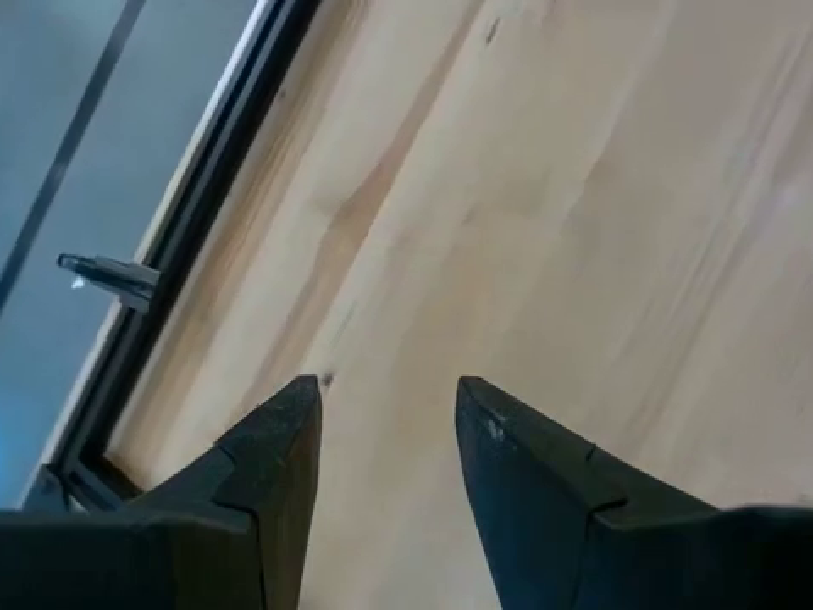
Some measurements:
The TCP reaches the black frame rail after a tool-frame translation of 16.5 centimeters to the left, 14.9 centimeters down and 17.1 centimeters forward.
